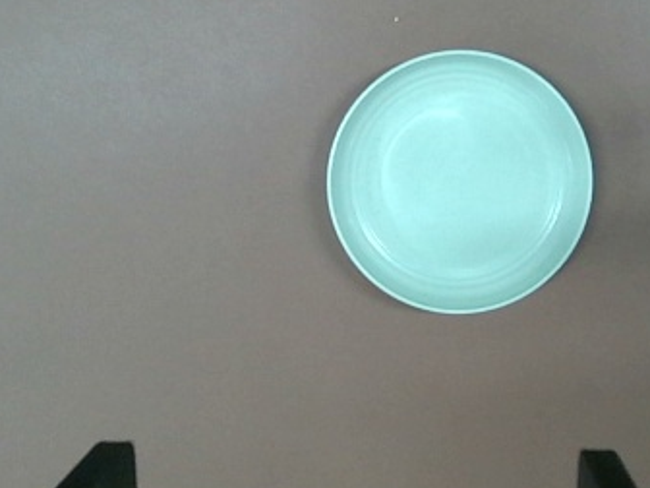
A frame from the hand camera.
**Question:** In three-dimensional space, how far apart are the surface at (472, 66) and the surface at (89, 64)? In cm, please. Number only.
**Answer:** 27

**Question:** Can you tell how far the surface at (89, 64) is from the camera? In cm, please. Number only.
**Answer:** 55

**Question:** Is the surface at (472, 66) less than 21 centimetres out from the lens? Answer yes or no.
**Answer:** No

